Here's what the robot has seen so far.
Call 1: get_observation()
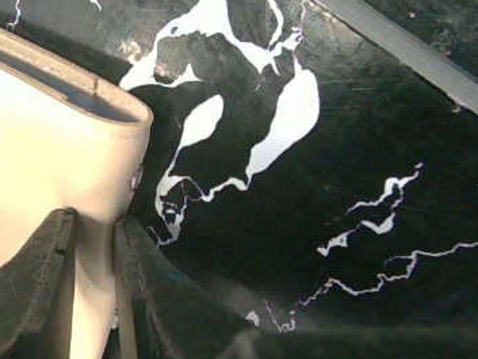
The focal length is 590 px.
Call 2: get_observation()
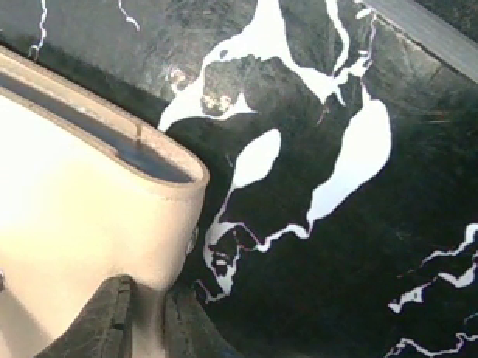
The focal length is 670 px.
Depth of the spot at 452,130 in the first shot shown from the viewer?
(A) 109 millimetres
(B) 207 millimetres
(A)
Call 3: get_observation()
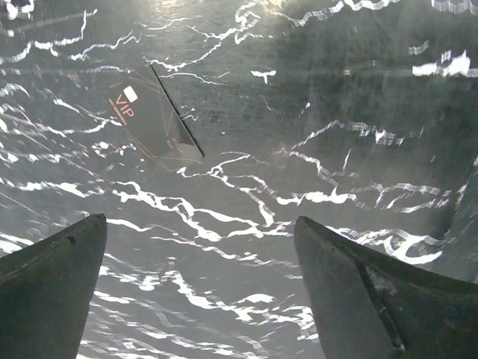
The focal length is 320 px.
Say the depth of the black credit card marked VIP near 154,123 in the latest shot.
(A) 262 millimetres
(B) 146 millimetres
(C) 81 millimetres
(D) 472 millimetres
(A)
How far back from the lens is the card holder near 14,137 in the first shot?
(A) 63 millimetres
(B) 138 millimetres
(B)
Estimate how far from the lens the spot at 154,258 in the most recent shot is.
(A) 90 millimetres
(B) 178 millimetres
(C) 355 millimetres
(C)
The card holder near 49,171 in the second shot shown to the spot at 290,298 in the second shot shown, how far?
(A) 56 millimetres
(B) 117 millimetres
(A)
